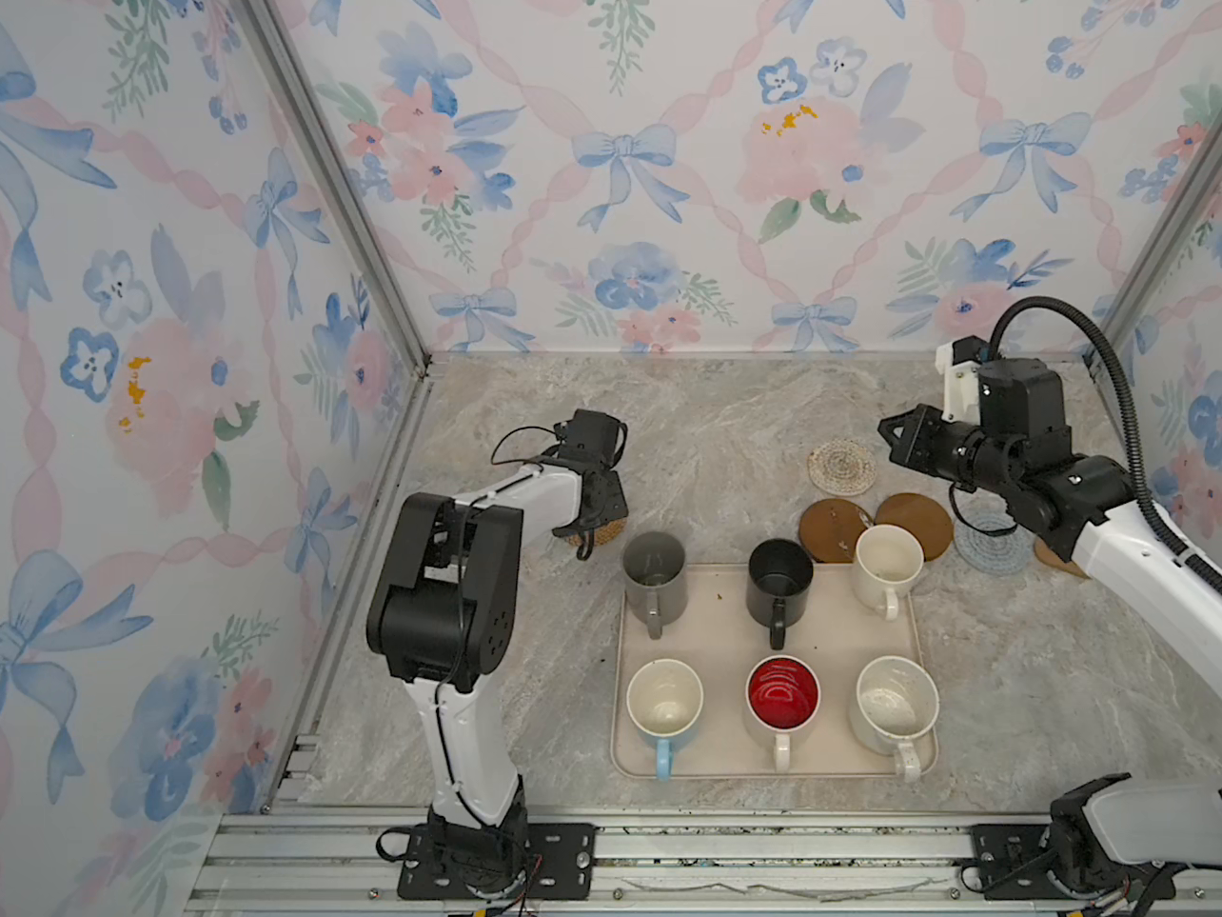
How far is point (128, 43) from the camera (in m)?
0.650
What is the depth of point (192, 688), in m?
0.733
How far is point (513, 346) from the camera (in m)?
1.250
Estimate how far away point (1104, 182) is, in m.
1.014
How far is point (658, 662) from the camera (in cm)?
78.5
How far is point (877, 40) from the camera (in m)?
0.869
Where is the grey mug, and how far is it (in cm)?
(654, 562), 88.3 cm
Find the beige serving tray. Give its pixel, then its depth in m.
(838, 634), 0.918 m
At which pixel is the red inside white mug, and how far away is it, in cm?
(783, 691), 85.4 cm
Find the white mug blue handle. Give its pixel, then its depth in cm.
(664, 699), 84.4 cm
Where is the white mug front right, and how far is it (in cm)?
(896, 699), 85.3 cm
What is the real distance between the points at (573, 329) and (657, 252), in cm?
22.0
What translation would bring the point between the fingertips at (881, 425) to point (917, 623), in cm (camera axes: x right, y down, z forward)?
7.2, 25.5, 11.0
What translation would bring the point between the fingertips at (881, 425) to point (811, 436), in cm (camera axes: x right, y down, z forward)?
-3.7, 1.5, 32.3
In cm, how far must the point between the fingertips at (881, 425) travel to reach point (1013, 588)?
34.0
